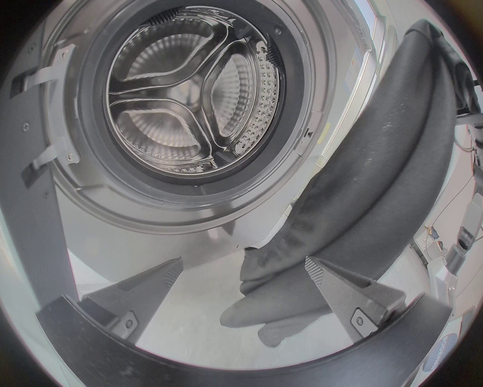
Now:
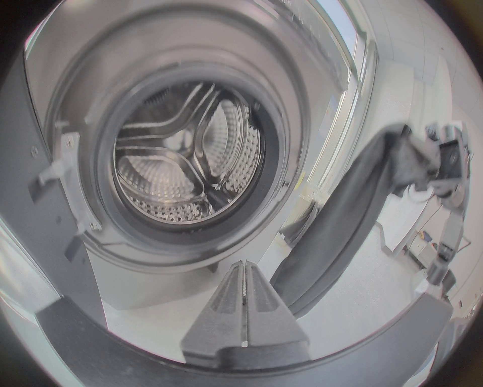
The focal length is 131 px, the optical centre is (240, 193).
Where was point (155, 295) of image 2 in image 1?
[151, 264]
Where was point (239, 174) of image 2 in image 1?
[251, 134]
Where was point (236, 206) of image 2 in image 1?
[248, 159]
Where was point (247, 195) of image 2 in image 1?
[262, 147]
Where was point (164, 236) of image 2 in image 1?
[158, 184]
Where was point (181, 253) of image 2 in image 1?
[179, 206]
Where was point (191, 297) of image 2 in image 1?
[193, 270]
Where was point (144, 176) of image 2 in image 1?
[145, 132]
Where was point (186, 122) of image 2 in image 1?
[194, 71]
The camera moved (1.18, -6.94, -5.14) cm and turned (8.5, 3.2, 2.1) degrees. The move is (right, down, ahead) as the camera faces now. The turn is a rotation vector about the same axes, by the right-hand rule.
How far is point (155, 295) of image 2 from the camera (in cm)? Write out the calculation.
In image 1: (151, 264)
Lens distortion: too large to triangulate
Depth ~ 27.6 cm
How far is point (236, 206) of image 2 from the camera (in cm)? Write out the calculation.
In image 1: (248, 159)
Lens distortion: small
Without the rotation = (248, 159) rotated by (-8.5, -3.2, -2.1) degrees = (240, 179)
Shift in y = 179 - 206 = -27 px
Pixels from centre = 179 - 193 = -14 px
Depth = (focal length * move down - pixels from centre * move ahead) / shift = (131 * (-6.94) - (-14) * (-5.14)) / (-27) = (-909.14 - 71.96) / (-27) = -981.1 / (-27) = 36.3 cm
